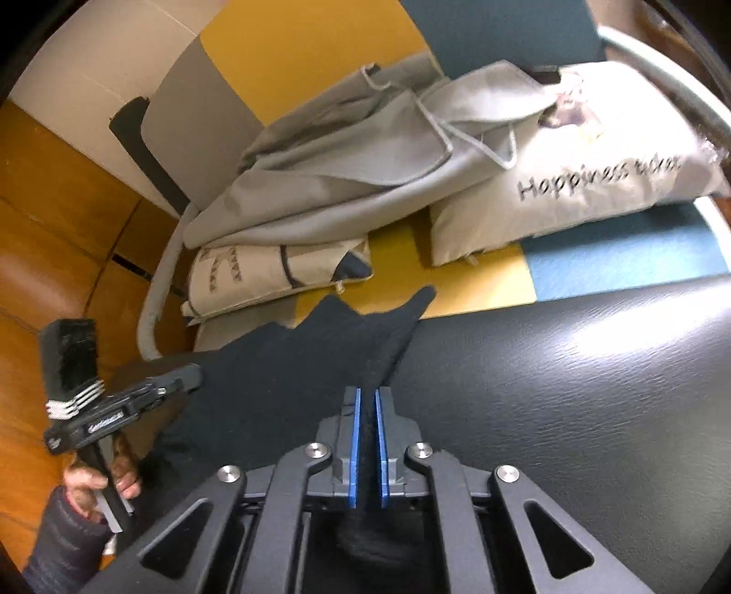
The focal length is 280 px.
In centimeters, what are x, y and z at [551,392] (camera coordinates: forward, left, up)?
(10.0, -8.1, -3.1)

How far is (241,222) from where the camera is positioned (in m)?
0.462

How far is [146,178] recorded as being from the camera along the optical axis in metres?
0.837

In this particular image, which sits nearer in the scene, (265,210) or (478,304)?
(478,304)

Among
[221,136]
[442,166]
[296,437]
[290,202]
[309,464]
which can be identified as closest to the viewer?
[309,464]

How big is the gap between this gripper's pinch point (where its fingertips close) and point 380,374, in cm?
1.3

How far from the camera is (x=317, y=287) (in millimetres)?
444

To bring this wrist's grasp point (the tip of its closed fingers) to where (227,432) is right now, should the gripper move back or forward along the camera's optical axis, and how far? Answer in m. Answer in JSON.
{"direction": "forward", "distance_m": 0.046}

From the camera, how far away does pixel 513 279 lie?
314 mm

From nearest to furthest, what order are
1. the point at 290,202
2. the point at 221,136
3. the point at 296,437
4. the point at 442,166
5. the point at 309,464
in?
the point at 309,464 → the point at 296,437 → the point at 442,166 → the point at 290,202 → the point at 221,136

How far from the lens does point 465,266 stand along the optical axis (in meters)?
0.357

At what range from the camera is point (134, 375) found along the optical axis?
423mm

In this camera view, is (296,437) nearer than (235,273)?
Yes

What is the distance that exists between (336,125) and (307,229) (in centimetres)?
19.3

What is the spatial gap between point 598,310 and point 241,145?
70.8cm

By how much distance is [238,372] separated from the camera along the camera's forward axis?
211 millimetres

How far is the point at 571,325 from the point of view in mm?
113

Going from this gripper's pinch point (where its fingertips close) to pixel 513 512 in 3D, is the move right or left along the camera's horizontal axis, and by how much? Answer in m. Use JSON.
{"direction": "right", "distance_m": 0.034}

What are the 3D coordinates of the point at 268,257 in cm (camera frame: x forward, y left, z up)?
(44.2, 16.1, 10.6)

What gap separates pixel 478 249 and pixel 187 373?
360 mm

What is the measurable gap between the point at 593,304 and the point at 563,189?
0.759 ft

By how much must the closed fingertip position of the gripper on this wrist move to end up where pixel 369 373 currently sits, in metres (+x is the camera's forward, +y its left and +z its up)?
(0.010, -0.001, 0.010)

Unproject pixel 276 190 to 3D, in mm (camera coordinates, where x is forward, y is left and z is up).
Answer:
(416, 147, 216)

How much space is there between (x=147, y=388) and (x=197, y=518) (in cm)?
18.6

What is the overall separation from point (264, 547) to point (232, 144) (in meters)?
0.731

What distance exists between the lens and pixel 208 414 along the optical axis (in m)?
0.194

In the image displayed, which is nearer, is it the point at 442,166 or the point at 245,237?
the point at 442,166
